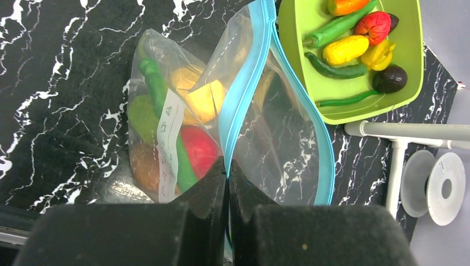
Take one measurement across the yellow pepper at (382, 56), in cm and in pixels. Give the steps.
True span ≈ 5.9 cm
Edge pixels: (372, 46), (390, 64)
Span in the image = √((390 − 372)² + (64 − 46)²) = 25 px
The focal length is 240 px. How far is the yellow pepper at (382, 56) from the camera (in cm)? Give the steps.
Depth = focal length × true span ÷ span in the image = 240 × 5.9 ÷ 25 = 56.6 cm
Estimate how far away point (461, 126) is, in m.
0.37
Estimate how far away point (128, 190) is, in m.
0.35
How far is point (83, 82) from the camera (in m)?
0.32
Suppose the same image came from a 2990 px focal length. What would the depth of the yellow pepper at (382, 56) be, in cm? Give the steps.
Depth = focal length × true span ÷ span in the image = 2990 × 5.9 ÷ 25 = 705.6 cm
